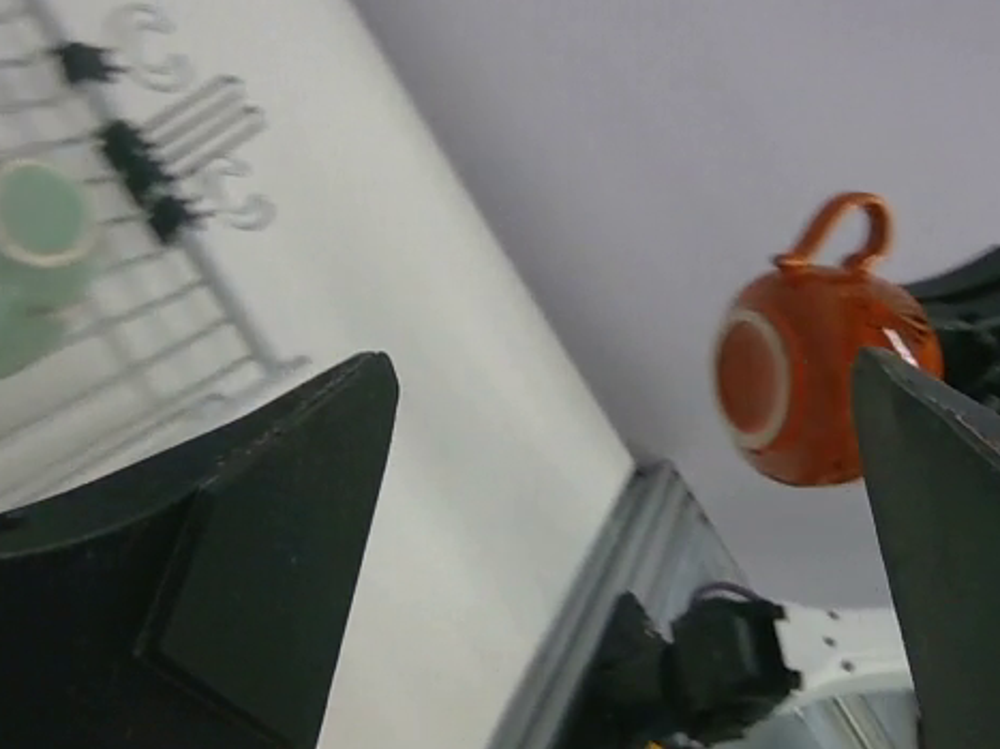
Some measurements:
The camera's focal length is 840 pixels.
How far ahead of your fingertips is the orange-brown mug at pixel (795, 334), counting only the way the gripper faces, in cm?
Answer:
8.3 centimetres
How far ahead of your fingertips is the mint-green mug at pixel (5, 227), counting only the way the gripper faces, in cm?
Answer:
12.6 centimetres
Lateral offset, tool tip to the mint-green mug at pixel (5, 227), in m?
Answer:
left by 0.230 metres
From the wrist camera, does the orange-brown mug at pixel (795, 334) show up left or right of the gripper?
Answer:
right
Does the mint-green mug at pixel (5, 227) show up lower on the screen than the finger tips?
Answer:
no
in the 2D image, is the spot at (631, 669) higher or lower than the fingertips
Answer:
lower
